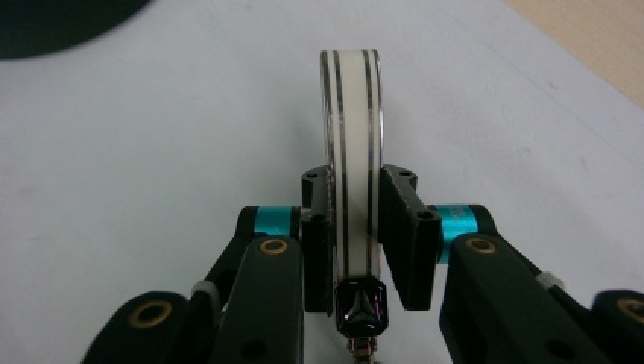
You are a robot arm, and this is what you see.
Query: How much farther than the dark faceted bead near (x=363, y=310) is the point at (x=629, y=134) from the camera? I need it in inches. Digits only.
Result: 2.1
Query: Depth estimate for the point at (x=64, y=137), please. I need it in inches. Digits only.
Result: 5.3
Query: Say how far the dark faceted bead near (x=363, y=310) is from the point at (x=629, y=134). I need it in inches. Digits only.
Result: 5.7
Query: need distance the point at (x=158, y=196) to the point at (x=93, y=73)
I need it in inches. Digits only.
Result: 2.6
